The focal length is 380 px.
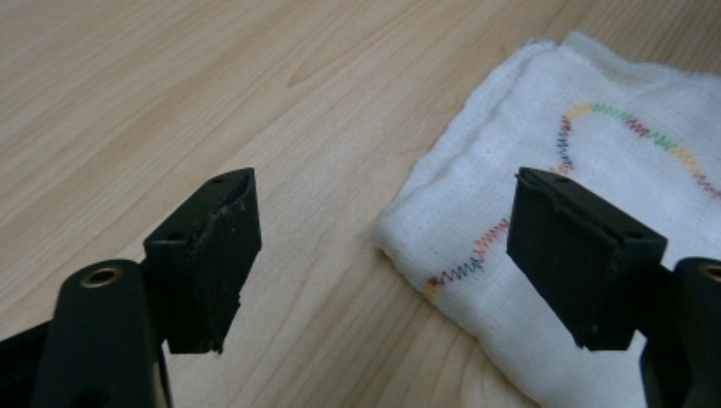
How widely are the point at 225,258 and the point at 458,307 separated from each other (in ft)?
0.255

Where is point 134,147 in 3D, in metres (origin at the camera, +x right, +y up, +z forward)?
(-0.100, 0.025, 0.166)

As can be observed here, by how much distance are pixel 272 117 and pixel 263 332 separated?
0.299 ft

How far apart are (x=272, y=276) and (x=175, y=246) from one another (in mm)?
73

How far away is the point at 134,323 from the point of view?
0.197ft

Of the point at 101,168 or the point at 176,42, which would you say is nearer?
the point at 101,168

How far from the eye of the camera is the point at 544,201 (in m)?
0.077

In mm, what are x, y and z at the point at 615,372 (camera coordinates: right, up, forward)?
(72, -47, 105)

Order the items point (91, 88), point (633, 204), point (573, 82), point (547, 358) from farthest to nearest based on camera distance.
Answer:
1. point (91, 88)
2. point (573, 82)
3. point (633, 204)
4. point (547, 358)

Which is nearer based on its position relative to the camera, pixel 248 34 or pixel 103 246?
pixel 103 246

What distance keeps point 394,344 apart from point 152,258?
87 mm

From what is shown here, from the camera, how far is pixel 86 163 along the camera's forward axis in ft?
0.538

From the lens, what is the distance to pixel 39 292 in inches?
5.61

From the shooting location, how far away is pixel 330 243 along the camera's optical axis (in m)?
0.145

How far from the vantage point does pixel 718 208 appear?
135 mm

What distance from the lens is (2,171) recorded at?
16.4 cm

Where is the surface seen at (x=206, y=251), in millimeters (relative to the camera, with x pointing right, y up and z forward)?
(-31, -10, 76)

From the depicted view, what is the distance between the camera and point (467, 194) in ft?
0.451

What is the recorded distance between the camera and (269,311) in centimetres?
13.7

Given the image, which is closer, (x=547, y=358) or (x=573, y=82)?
(x=547, y=358)

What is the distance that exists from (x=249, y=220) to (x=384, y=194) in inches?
2.57

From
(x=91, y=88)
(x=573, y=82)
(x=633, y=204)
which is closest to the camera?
(x=633, y=204)

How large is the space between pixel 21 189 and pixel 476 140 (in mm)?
192
